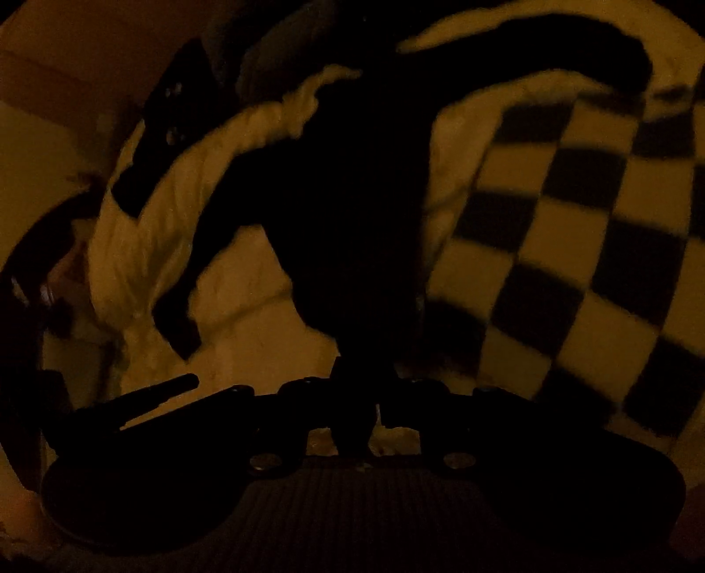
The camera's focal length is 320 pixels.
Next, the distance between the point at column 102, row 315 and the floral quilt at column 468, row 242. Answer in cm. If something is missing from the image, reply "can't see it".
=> can't see it
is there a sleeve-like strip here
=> Yes.
